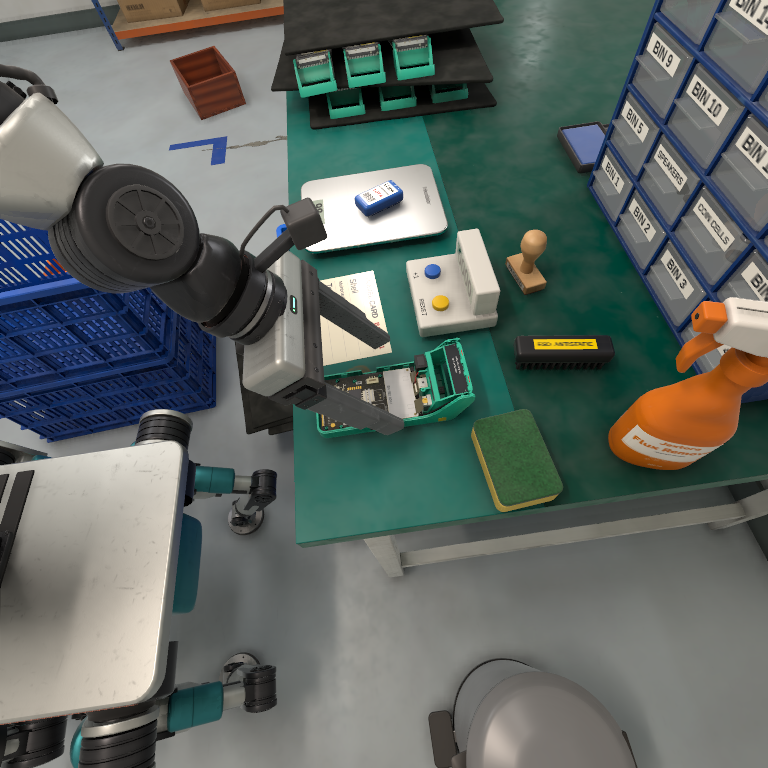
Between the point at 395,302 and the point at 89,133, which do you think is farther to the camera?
the point at 89,133

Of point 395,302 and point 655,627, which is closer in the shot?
point 395,302

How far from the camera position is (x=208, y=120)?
7.500 feet

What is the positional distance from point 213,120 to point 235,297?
2.52 m

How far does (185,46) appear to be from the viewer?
9.037 ft

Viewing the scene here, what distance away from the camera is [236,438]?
1.34 metres

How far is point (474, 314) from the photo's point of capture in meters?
0.53

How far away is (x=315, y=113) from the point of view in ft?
2.75

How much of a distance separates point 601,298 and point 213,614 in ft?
3.76

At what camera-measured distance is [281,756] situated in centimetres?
94.5

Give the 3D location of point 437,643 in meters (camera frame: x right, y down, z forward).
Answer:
(0.129, 0.625, 1.027)

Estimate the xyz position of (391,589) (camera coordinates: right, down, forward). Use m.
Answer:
(0.019, 0.527, 1.093)

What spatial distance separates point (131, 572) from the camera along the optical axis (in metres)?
0.60

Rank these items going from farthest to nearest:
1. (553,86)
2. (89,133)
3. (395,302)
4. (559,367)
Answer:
1. (89,133)
2. (553,86)
3. (395,302)
4. (559,367)

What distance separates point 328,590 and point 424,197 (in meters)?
0.96

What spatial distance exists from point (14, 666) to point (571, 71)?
134.4 centimetres

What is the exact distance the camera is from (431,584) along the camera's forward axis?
1092mm

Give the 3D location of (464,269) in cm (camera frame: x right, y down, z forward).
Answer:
(10.2, -14.5, 54.1)

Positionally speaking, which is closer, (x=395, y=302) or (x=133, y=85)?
(x=395, y=302)

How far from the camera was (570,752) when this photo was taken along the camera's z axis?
61.8 cm

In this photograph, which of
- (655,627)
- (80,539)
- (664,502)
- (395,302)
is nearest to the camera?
(395,302)

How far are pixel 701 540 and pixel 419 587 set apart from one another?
0.73 m

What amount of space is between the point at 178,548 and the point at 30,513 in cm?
24.6
